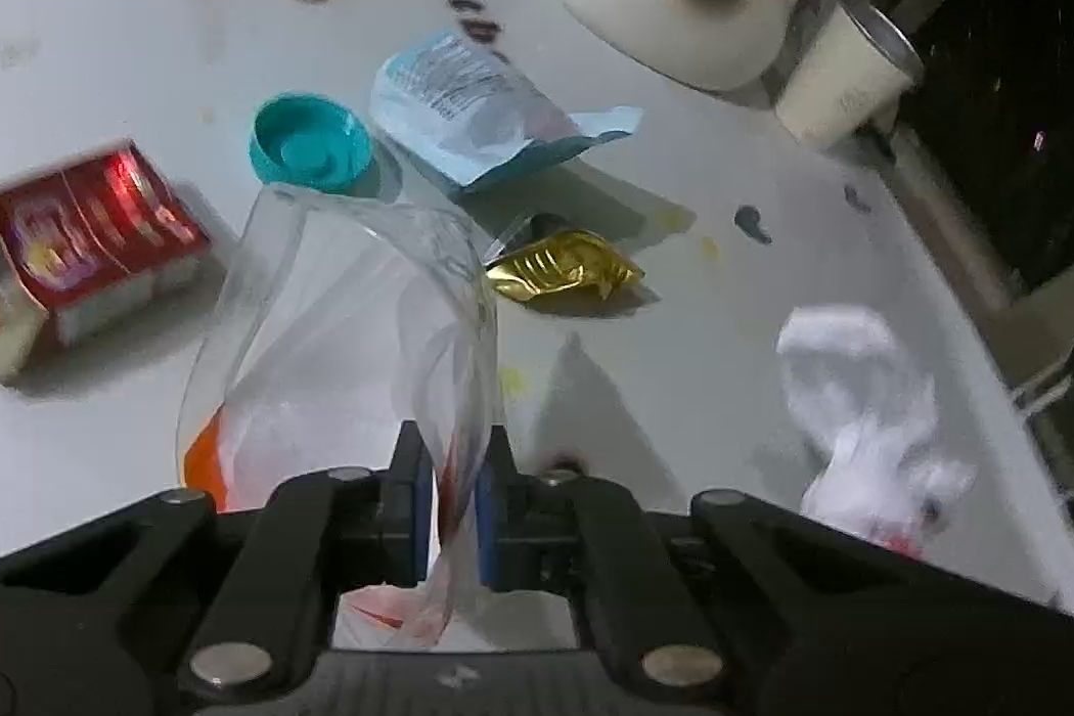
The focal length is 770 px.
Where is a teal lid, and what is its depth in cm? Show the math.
Location: (313, 142)
Edge pixels: (253, 133), (371, 151)
Apparent span = √((371 − 253)² + (151 − 133)²) = 119 px
Actual span ≈ 4.9 cm
Distance from the camera = focal length × actual span / apparent span = 770 × 4.9 / 119 = 31.7 cm
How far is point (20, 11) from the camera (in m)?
0.293
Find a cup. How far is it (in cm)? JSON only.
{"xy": [858, 63], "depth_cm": 45.6}
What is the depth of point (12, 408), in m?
0.204
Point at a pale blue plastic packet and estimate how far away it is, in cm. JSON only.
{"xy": [455, 105], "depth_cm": 28.4}
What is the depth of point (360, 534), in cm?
9.6
